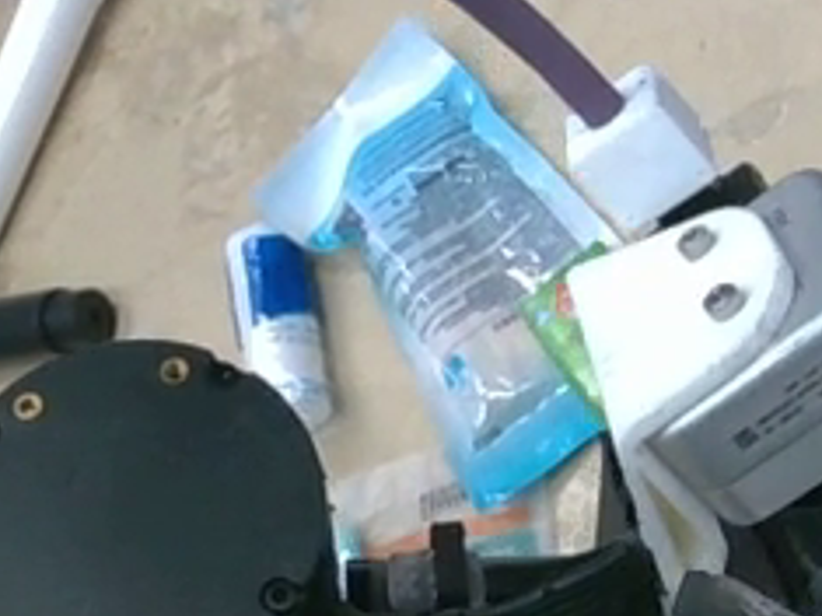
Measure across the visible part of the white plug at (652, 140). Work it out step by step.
Physical span ≈ 2.1 cm
Edge pixels: (584, 192), (690, 112)
Span in the image = √((690 - 584)² + (192 - 112)²) = 133 px
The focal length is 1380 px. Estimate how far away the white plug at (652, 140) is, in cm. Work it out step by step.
Depth = focal length × physical span / span in the image = 1380 × 2.1 / 133 = 21.8 cm
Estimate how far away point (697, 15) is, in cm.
45.5
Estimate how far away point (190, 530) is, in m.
0.188
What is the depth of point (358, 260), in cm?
53.1
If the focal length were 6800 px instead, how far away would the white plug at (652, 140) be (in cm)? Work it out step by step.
Depth = focal length × physical span / span in the image = 6800 × 2.1 / 133 = 107.4 cm
